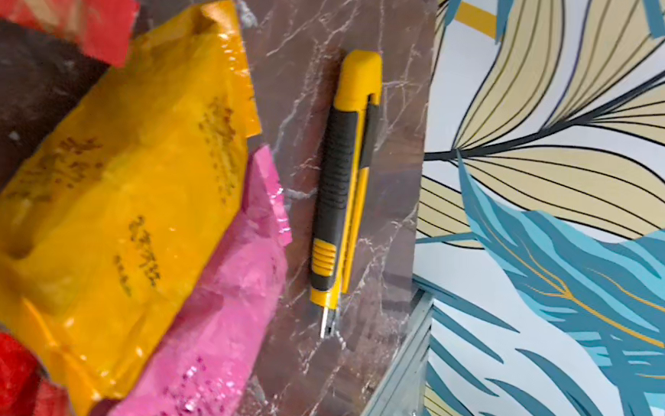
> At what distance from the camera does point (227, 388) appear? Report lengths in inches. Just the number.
6.8
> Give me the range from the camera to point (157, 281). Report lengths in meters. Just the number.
0.134
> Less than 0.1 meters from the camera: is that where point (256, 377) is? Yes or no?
No
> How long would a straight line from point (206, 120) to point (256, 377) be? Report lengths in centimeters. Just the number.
17.4
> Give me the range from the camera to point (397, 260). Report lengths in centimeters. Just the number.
45.1
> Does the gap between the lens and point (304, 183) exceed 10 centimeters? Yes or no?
Yes
